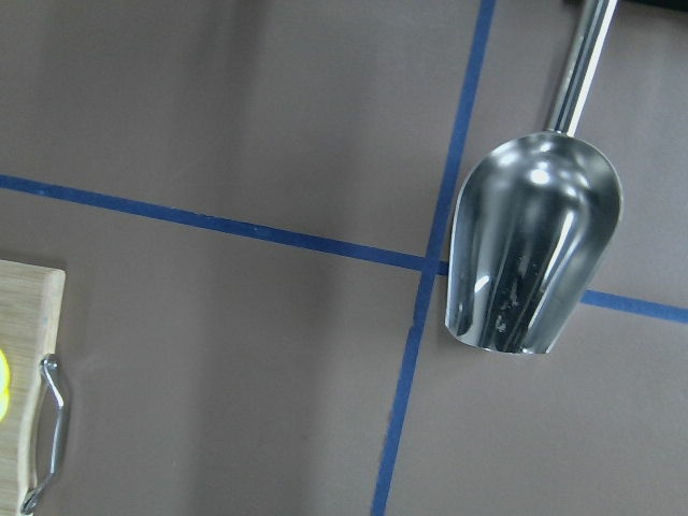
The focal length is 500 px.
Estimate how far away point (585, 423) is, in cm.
34.8
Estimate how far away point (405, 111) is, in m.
0.348
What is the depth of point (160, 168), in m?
0.360
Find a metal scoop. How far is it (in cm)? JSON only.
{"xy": [539, 210], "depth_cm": 30.6}
